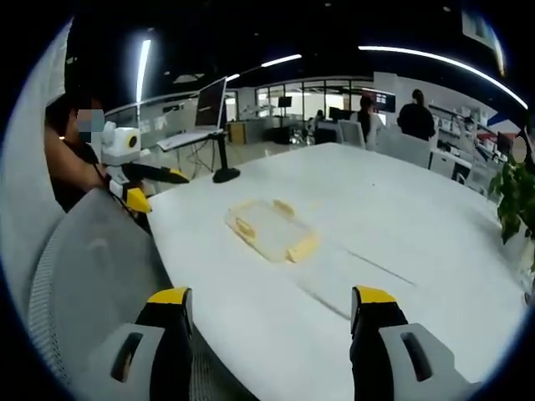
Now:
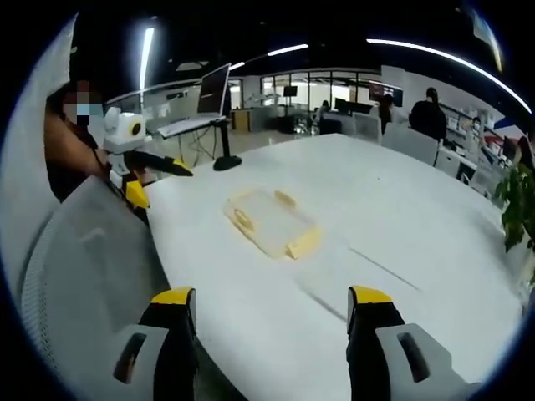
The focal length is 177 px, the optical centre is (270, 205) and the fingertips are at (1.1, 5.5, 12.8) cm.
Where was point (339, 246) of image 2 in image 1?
[337, 249]
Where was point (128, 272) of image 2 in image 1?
[133, 280]
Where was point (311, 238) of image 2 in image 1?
[310, 243]
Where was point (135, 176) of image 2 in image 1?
[135, 184]
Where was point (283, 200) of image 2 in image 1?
[282, 208]
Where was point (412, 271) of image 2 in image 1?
[411, 271]
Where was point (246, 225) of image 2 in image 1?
[247, 233]
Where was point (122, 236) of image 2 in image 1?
[125, 247]
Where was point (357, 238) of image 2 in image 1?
[354, 242]
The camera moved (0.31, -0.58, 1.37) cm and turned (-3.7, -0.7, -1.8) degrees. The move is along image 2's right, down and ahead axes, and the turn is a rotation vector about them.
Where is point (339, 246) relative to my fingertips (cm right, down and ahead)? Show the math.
Same point in image 1: (337, 249)
Lens distortion: small
With the camera's turn undone = (337, 249) rotated by (3.7, 0.7, 1.8) degrees = (337, 239)
Disparity in y = 239 - 246 = -7 px, too small to triangulate
Estimated depth ≈ 27.3 cm
Right of the camera ≈ 11.6 cm
Down from the camera ≈ 6.7 cm
Offset = (right, down, depth) - fingertips = (11.6, 6.7, 27.3) - (1.1, 5.5, 12.8) = (10.5, 1.2, 14.5) cm
Would closing now pinch that exact spot? no
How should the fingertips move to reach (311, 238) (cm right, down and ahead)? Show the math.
Same point in image 1: (310, 243)
Lens distortion: small
With the camera's turn undone = (310, 243) rotated by (3.7, 0.7, 1.8) degrees = (311, 233)
Disparity in y = 233 - 238 = -5 px, too small to triangulate
Estimated depth ≈ 29.1 cm
Right of the camera ≈ 7.1 cm
Down from the camera ≈ 5.5 cm
Offset = (right, down, depth) - fingertips = (7.1, 5.5, 29.1) - (1.1, 5.5, 12.8) = (6.0, 0.0, 16.3) cm
Would closing now pinch that exact spot? no
